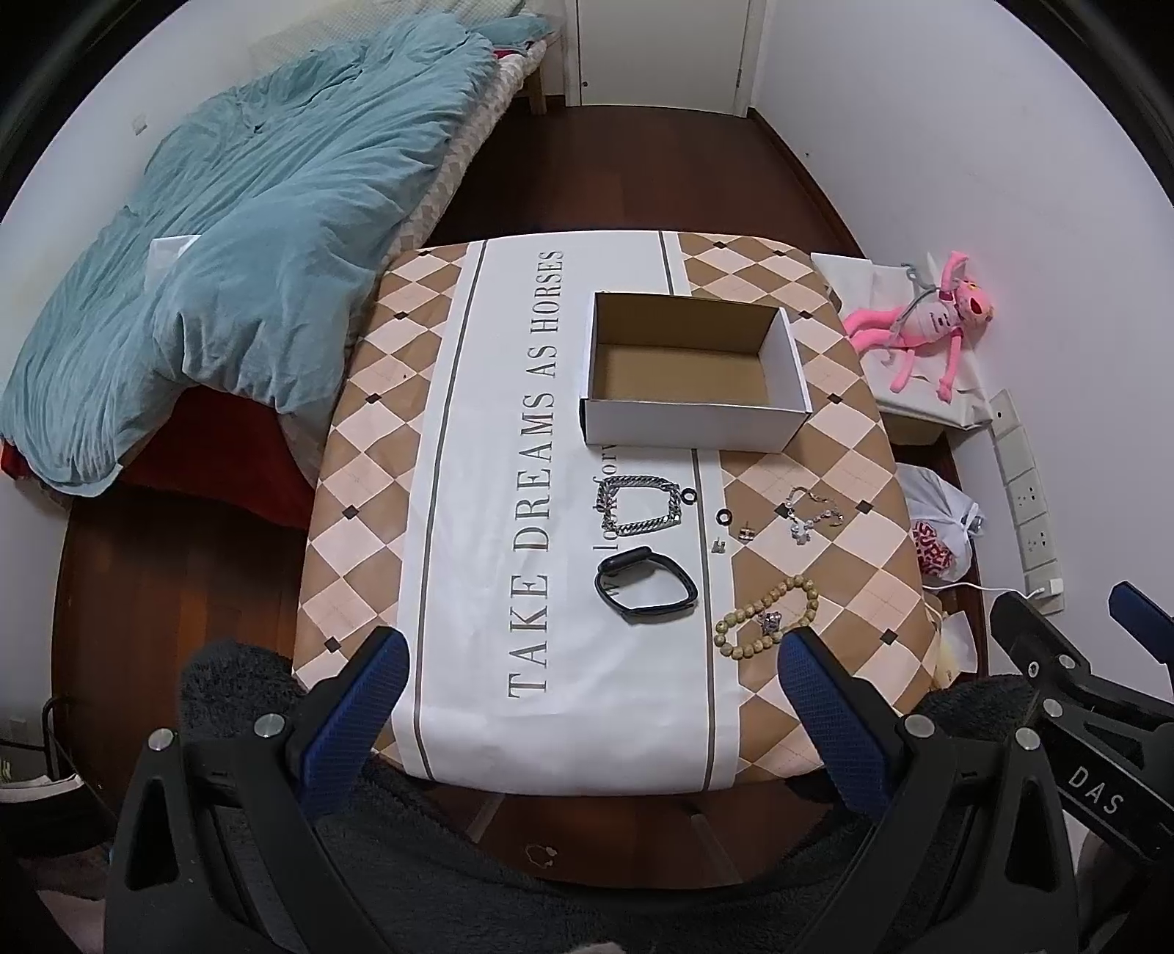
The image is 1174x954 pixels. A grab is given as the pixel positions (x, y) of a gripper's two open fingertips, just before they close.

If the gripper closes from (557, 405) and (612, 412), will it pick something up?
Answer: No

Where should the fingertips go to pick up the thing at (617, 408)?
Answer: [[685, 454], [715, 401]]

